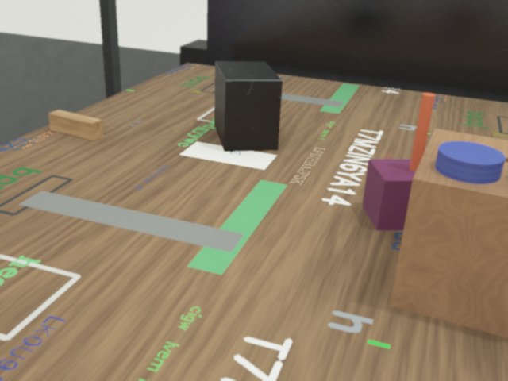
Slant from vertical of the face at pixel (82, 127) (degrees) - 0°
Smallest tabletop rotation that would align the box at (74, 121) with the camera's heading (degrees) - 64°
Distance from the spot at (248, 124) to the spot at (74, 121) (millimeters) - 152 mm
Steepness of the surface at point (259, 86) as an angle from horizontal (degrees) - 90°
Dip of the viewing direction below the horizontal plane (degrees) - 25°
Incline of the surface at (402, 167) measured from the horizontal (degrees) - 0°
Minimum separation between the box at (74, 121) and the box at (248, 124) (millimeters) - 102 mm
